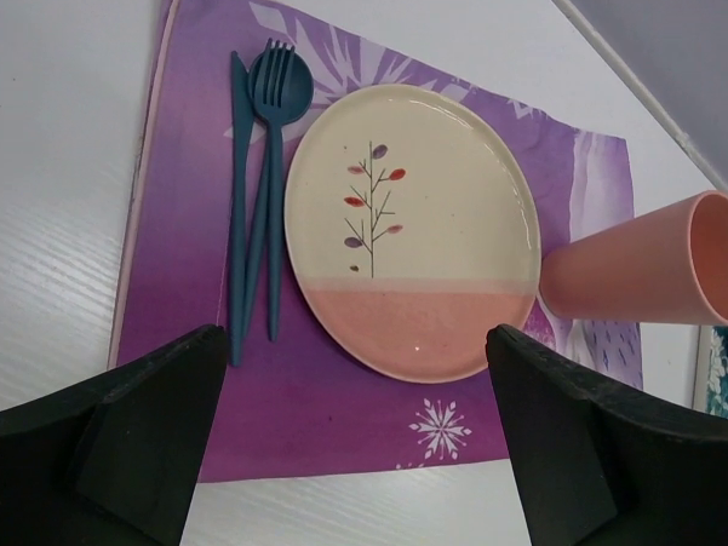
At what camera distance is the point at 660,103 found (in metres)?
0.531

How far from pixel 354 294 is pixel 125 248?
131mm

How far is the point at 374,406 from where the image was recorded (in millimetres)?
293

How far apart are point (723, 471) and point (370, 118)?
0.984 ft

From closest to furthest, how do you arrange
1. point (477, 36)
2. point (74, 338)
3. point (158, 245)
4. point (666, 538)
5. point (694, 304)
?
point (666, 538) → point (74, 338) → point (158, 245) → point (694, 304) → point (477, 36)

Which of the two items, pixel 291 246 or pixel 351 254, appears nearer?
pixel 291 246

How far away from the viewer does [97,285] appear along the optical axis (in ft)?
0.789

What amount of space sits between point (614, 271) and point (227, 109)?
0.891 ft

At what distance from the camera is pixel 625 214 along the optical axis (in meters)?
0.435

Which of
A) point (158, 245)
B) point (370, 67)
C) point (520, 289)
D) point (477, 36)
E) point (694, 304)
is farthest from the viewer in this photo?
point (477, 36)

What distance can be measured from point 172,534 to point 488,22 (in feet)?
1.422

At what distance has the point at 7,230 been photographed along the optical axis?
227 millimetres

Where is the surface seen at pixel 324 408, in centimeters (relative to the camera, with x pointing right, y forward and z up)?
(-2.4, 28.0, -8.0)

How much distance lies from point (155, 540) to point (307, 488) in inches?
7.22

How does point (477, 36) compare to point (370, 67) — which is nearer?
point (370, 67)

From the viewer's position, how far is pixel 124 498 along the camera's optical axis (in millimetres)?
90

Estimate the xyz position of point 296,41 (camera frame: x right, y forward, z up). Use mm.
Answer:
(-43, 305, 148)

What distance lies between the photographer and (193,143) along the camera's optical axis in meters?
0.269

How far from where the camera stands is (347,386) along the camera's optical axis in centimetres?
28.9

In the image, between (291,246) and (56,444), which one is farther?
(291,246)

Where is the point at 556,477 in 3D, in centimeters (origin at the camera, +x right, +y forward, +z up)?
(4.1, 9.8, -4.3)

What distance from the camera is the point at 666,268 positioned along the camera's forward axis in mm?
281

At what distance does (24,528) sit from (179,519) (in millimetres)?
56
